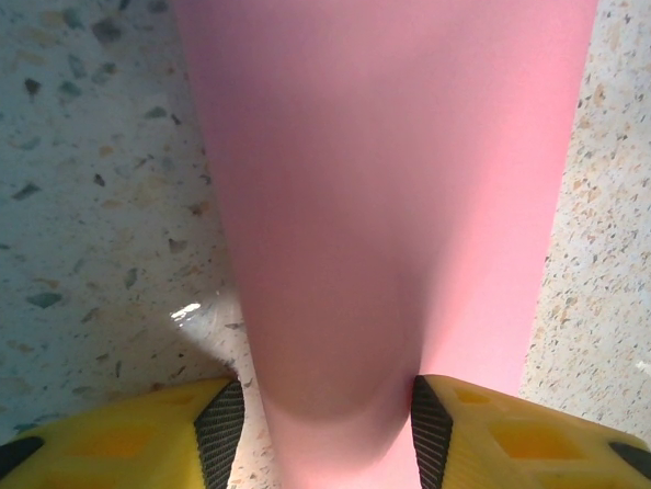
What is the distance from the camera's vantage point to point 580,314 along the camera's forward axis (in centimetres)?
15.1

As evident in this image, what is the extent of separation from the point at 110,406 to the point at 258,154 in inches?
2.02

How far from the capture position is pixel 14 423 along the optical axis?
0.07 metres

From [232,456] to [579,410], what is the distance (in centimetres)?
16.7

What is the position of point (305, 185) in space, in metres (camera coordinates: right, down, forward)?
(-0.004, -0.010, 0.075)

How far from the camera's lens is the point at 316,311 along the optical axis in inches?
3.47

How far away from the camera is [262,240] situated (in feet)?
0.25

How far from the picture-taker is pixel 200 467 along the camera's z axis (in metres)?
0.07

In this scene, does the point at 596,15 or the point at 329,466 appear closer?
the point at 596,15

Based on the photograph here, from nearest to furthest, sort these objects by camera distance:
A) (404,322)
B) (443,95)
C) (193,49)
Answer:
(193,49) < (443,95) < (404,322)

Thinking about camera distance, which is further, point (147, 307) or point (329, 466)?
point (329, 466)

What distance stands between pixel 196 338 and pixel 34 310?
0.090 feet

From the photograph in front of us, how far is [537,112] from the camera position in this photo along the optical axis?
9.5cm

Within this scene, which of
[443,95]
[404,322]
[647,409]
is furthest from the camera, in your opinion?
[647,409]

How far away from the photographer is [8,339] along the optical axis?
0.07 m

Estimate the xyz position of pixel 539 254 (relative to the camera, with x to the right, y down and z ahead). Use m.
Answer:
(0.061, 0.003, 0.122)

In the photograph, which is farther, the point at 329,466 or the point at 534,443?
the point at 329,466

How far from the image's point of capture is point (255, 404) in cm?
9.6

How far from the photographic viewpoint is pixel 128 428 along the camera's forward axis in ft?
0.23

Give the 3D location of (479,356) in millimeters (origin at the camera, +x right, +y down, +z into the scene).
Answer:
(45, 33, 127)

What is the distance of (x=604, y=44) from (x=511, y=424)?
0.09m

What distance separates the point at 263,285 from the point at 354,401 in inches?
1.69

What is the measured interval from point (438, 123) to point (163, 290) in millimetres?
60
